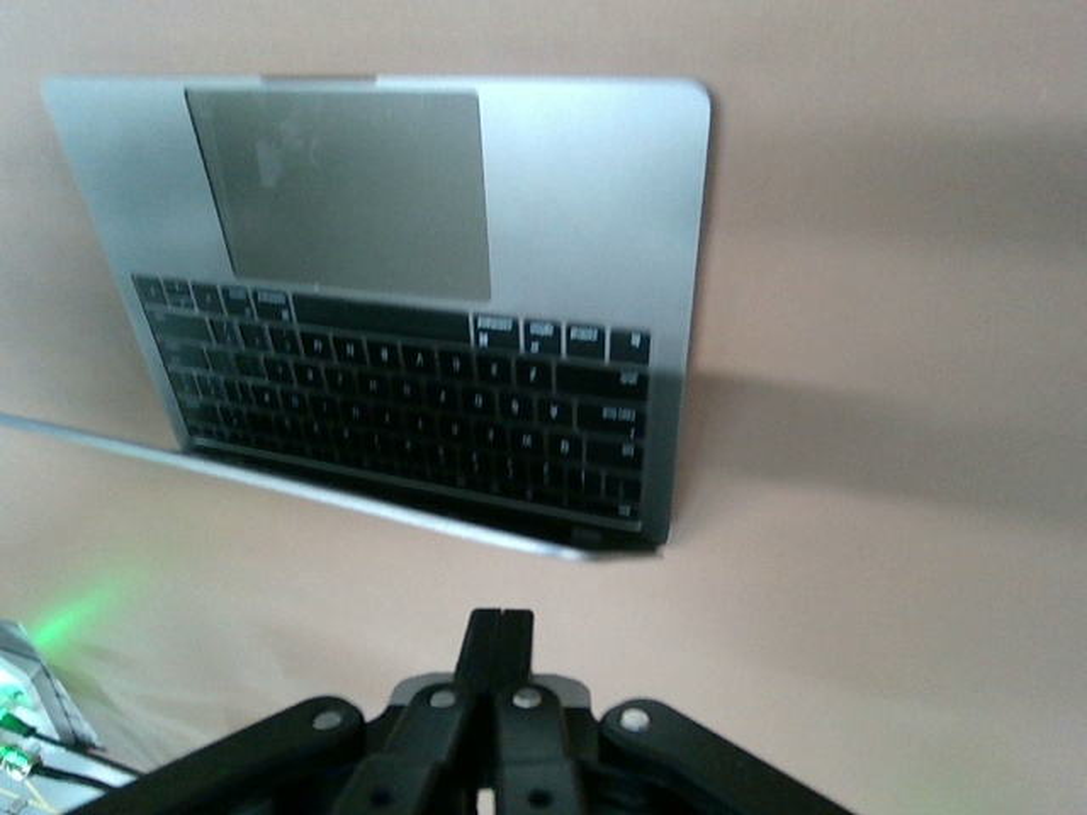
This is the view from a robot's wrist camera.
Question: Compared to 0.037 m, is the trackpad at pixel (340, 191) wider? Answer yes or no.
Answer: yes

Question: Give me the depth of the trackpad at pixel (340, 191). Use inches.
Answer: The depth is 10.9 in.

